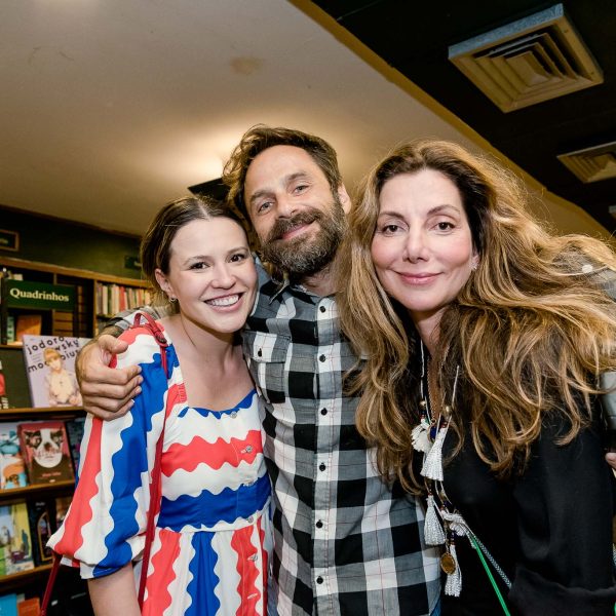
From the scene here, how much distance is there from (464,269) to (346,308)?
36 cm

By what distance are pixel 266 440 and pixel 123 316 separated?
58cm

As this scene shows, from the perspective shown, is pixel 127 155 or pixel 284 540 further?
pixel 127 155

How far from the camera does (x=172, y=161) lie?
3.76 metres

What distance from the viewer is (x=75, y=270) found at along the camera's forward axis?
501 cm

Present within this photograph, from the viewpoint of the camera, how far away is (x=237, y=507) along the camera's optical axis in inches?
62.2

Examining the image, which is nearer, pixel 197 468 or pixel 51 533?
pixel 197 468

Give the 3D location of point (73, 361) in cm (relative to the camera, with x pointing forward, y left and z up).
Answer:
(374, 159, -37)

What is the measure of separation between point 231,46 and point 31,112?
4.15 ft

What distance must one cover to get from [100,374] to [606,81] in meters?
2.57

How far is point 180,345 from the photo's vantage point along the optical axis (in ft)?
5.45

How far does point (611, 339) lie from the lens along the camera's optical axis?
1.09m

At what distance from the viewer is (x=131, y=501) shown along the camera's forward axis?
1.36m

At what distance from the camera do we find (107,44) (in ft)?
7.98

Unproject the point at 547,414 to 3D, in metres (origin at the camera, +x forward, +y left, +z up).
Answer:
(1.06, -0.46, -0.20)

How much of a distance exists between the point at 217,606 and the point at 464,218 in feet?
3.98

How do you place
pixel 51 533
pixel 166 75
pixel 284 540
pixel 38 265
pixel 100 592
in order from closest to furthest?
pixel 100 592 < pixel 284 540 < pixel 166 75 < pixel 51 533 < pixel 38 265

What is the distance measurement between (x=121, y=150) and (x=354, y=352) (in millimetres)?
2654

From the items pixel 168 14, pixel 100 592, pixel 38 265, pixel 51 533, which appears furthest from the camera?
pixel 38 265

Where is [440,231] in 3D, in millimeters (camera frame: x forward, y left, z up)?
(1273, -307, 176)

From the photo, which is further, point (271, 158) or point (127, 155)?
point (127, 155)

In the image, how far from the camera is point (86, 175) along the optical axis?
13.0ft

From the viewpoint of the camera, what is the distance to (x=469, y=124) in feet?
9.86
